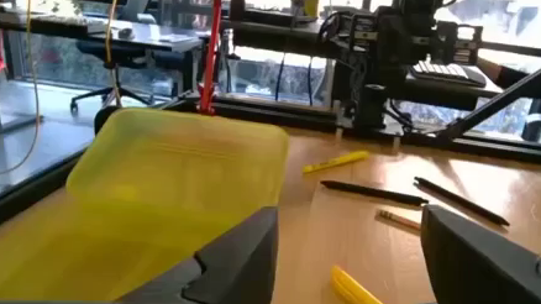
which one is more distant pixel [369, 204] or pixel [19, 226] pixel [369, 204]
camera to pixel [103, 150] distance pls 0.437 m
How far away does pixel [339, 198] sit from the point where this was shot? 0.522 m
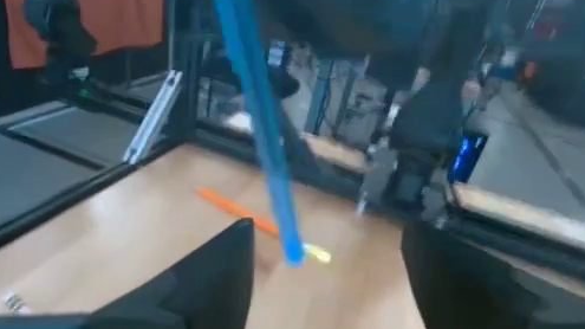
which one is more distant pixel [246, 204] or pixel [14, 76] pixel [14, 76]
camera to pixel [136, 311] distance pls 0.057 m
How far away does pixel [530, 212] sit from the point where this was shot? 0.600 m
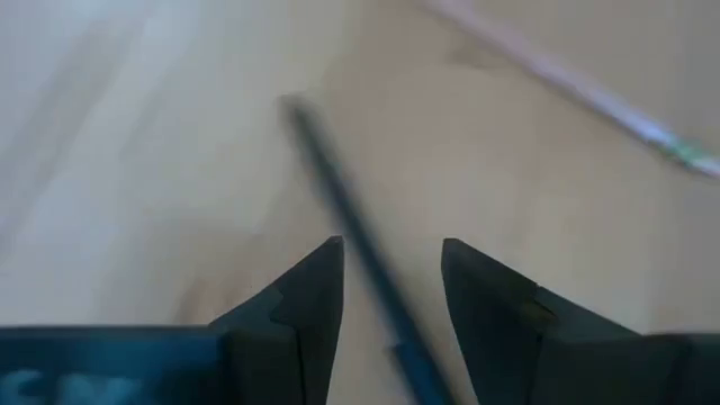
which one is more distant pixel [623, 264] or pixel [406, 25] pixel [406, 25]
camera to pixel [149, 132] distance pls 0.144 m
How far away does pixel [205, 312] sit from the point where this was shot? 0.123 m
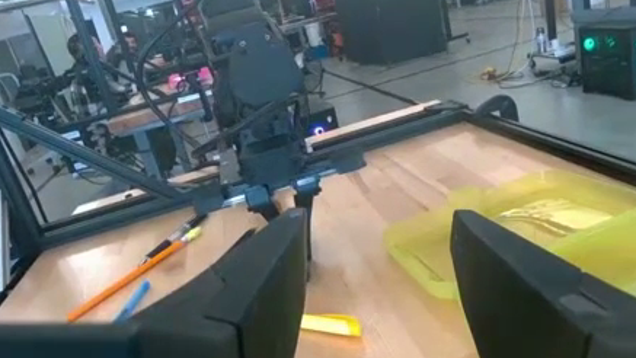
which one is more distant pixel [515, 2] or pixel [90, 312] pixel [515, 2]
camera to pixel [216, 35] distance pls 0.417 m
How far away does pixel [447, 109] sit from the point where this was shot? 0.826 m
